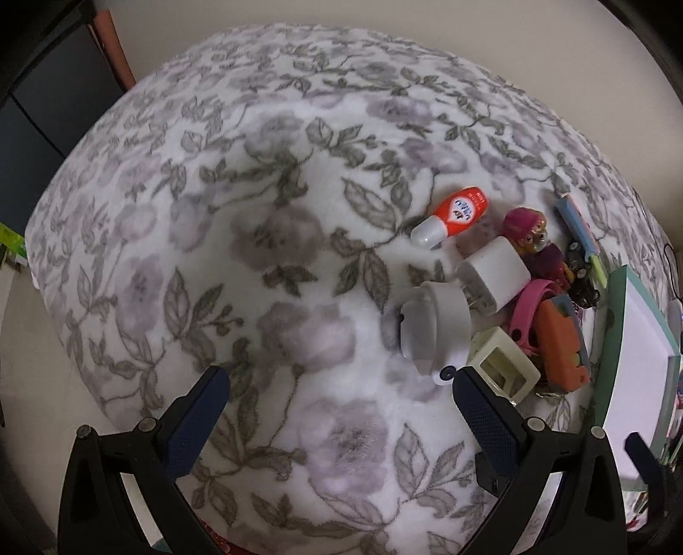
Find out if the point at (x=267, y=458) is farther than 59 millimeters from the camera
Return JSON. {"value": true}
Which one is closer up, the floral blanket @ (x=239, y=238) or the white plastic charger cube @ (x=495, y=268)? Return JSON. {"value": "white plastic charger cube"}
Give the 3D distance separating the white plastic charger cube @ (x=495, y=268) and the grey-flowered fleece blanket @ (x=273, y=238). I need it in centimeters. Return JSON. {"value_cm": 16}
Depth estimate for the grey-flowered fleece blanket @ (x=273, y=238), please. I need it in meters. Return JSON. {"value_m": 0.19}
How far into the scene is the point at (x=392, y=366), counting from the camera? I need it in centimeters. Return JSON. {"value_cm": 16}
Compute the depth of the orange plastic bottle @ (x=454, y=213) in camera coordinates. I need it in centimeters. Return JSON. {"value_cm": 17}
